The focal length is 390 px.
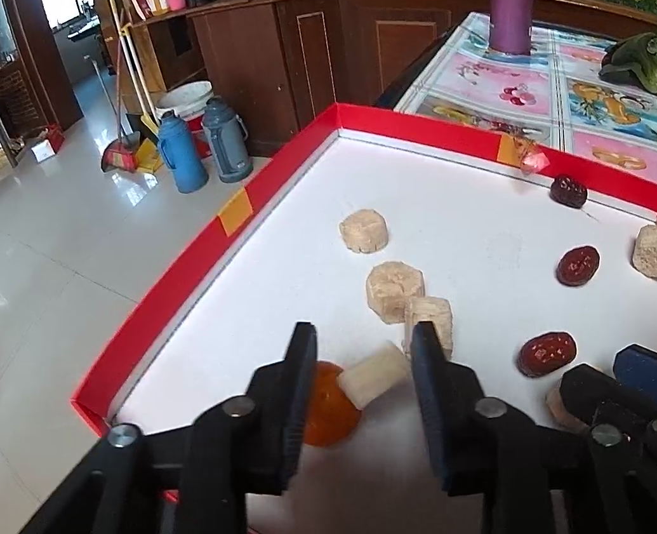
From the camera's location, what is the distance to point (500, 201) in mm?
228

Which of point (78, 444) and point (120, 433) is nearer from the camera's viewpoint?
point (120, 433)

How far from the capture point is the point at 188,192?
1.631 m

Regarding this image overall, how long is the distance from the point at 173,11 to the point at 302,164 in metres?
1.601

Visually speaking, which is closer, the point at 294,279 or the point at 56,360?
the point at 294,279

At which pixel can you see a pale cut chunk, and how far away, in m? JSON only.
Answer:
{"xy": [374, 380], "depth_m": 0.130}

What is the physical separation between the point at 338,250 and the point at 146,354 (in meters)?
0.115

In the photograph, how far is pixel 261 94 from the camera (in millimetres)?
1473

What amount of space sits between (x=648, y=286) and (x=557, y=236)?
0.066 meters

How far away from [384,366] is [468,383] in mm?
45

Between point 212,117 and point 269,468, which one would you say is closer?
point 269,468

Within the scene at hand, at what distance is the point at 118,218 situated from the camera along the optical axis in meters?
1.597

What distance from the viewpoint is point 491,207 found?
0.225 meters

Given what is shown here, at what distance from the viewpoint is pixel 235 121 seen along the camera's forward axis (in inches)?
58.39

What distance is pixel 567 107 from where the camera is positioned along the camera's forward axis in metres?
0.319

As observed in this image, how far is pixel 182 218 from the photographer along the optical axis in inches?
59.63

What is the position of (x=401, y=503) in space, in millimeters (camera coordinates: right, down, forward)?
(25, 90, 125)

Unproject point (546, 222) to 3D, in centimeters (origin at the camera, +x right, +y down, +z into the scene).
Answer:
(13.4, -2.6, 21.2)
